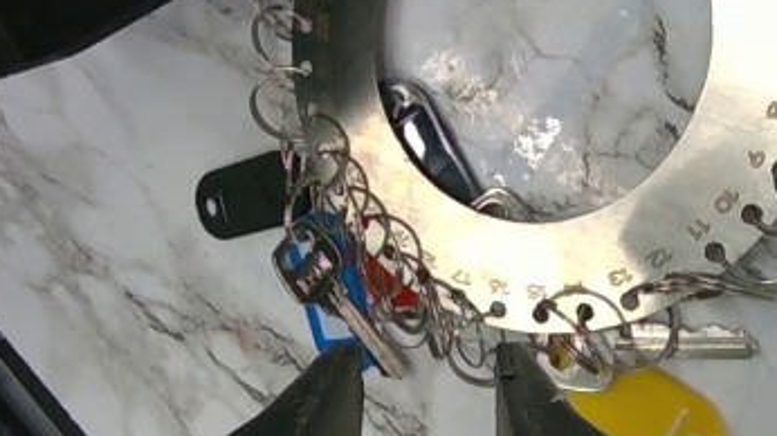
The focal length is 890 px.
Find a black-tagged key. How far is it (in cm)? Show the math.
Position in the image: (243, 196)
Endpoints: (232, 164), (255, 232)
Size in the image = √((255 − 232)² + (232 − 164)²) = 72 px
True size ≈ 2.2 cm
Distance from the camera = focal length × true size / size in the image = 890 × 2.2 / 72 = 27.2 cm
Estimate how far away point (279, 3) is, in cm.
25.1
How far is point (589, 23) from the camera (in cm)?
20.7
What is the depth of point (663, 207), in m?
0.200
